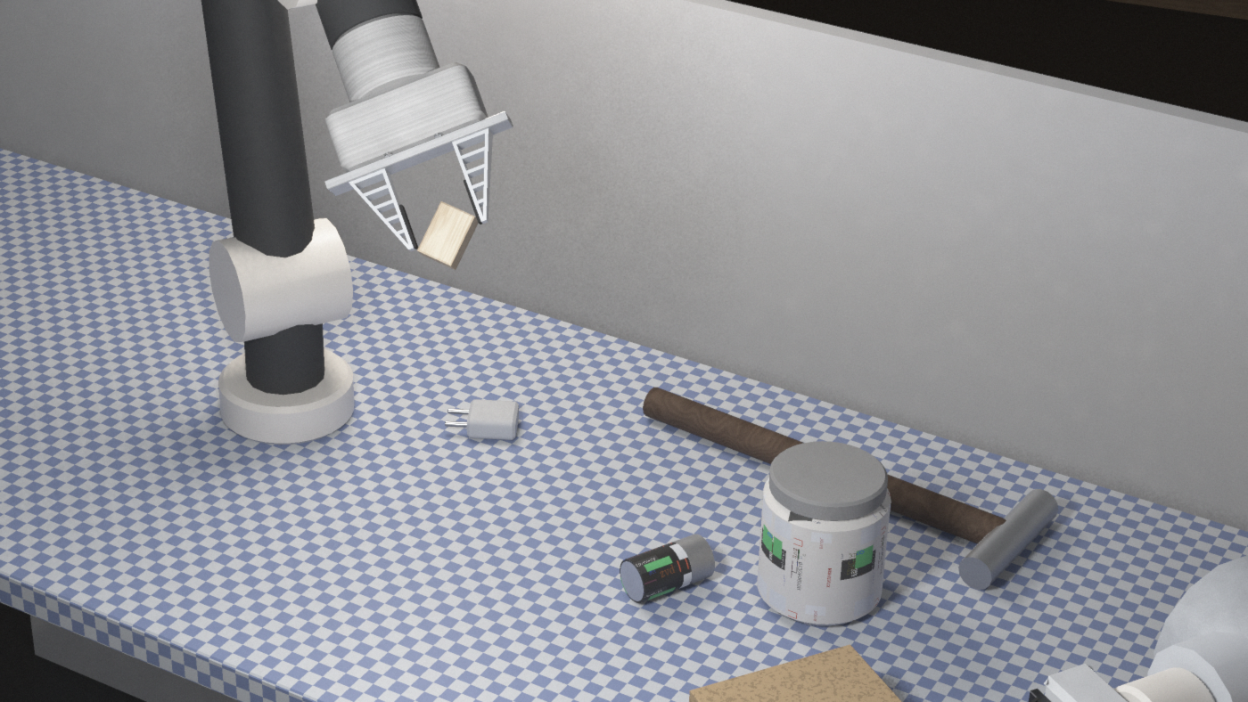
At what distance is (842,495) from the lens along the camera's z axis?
1.614 metres

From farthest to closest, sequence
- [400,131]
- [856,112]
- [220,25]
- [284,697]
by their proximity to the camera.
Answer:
[856,112]
[220,25]
[284,697]
[400,131]

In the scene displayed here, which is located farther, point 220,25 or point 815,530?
point 220,25

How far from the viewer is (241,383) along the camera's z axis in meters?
1.855

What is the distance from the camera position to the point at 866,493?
161.8 cm

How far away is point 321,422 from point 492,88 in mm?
522

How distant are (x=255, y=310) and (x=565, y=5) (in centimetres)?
53.0

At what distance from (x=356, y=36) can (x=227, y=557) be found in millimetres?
433

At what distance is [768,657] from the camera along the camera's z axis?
5.340 feet

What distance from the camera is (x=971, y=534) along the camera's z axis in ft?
5.705

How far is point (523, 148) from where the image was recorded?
7.419 feet

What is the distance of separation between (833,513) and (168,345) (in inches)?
25.57

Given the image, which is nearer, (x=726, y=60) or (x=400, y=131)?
(x=400, y=131)

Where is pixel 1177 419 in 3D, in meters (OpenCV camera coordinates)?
(0.478, 0.059, 2.031)

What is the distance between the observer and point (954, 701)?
5.219ft

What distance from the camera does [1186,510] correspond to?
2.067 m

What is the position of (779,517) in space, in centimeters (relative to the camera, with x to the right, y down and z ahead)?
(10.8, 11.5, 162.6)
